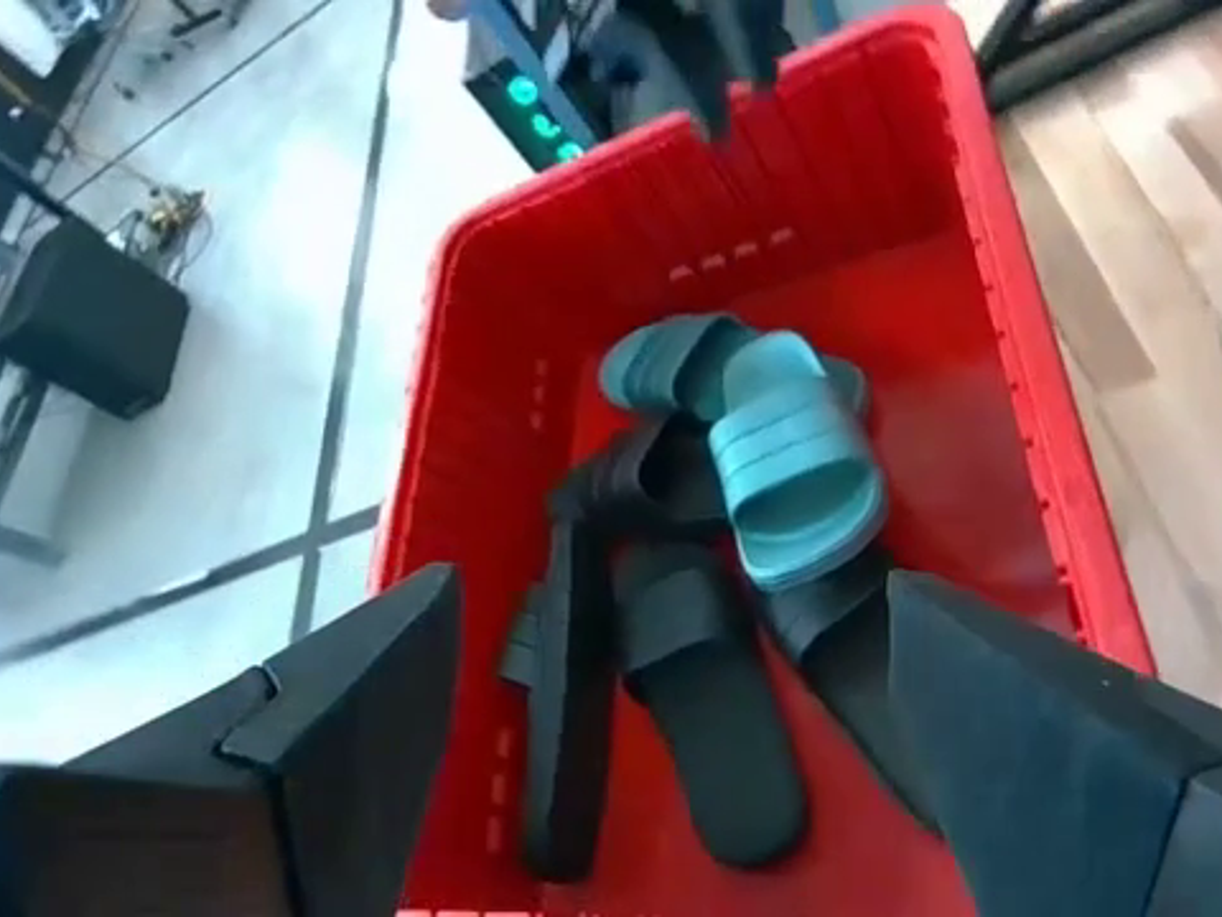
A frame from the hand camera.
[request] Pick the nearer of the black slide seen at (696, 676) and the bin seen at (831, 227).
[reply] The black slide is closest.
[request] From the image, estimate how long the black slide seen at (696, 676) really is. Use metres. No need to be exact.
[reply] around 0.23 meters
[request] Not the length, the width: how wide is the black slide seen at (696, 676), in metres? No need to be exact.
[reply] My estimate is 0.09 meters.
